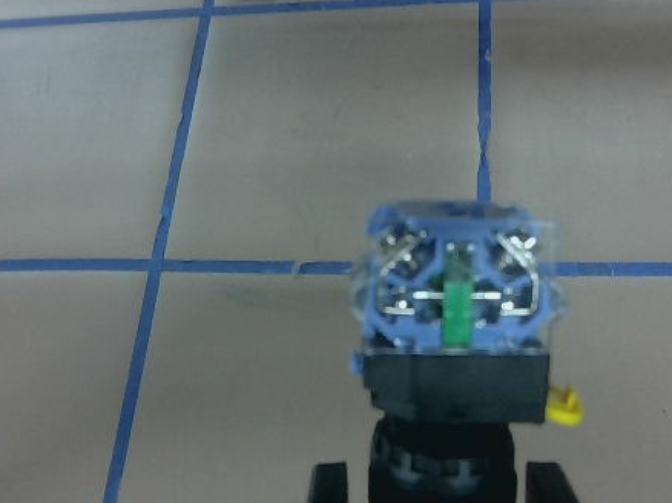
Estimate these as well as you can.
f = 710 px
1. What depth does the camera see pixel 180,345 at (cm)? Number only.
50.6
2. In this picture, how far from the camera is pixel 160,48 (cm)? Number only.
61.9
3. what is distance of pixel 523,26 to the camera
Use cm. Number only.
55.8
